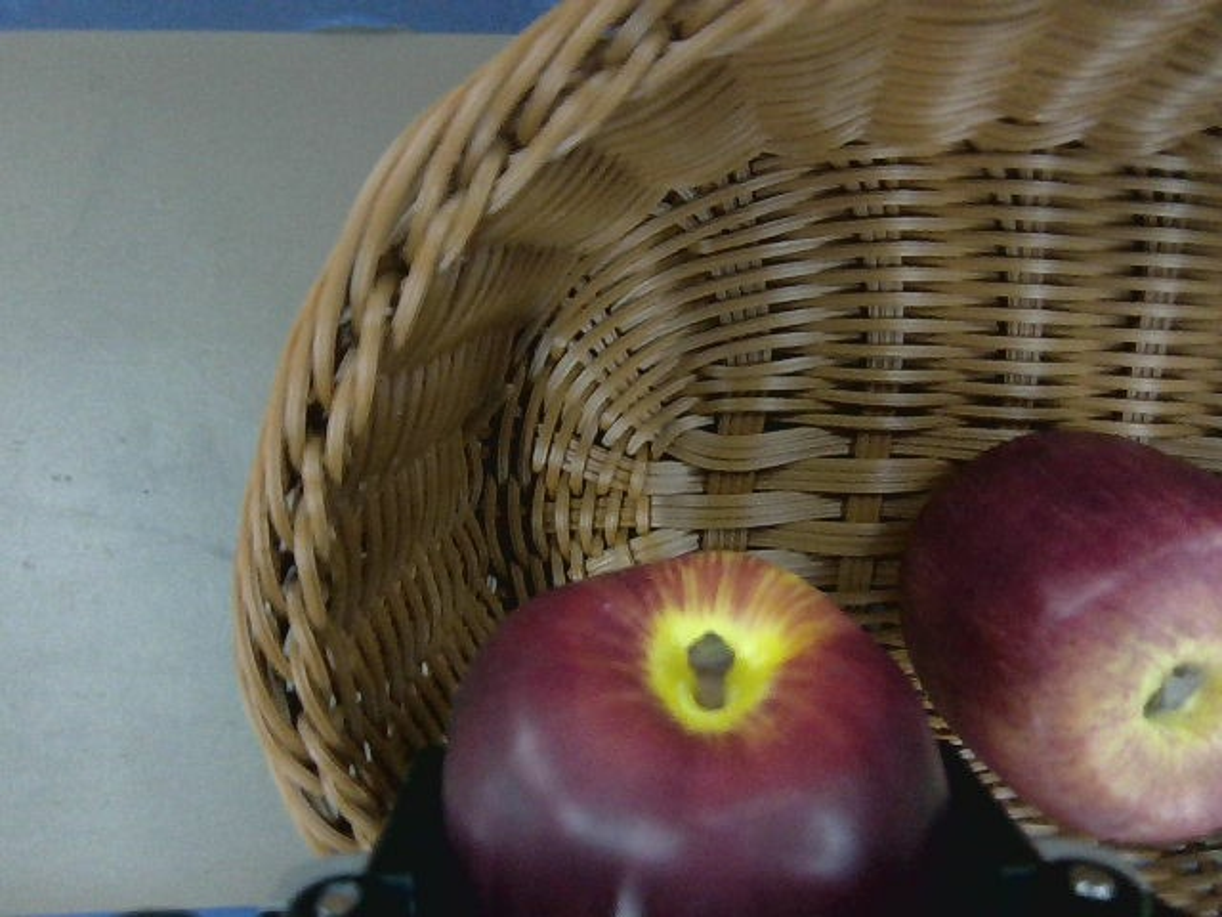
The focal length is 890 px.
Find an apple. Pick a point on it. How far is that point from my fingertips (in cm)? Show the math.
Where the fingertips would meet: pixel (680, 781), depth ~ 16.0 cm
Apple: pixel (684, 740), depth ~ 12.1 cm
Ahead = object depth - fingertip depth = 12.1 - 16.0 = -3.9 cm
Right of the fingertips ~ -0.2 cm
Down from the fingertips ~ -2.0 cm
Distance = sqrt(ahead**2 + right**2 + down**2) = sqrt((-3.9)**2 + (-0.2)**2 + (-2.0)**2) = 4.4 cm
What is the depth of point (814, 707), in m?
0.125
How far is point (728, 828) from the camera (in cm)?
11.4
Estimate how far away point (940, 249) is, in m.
0.200
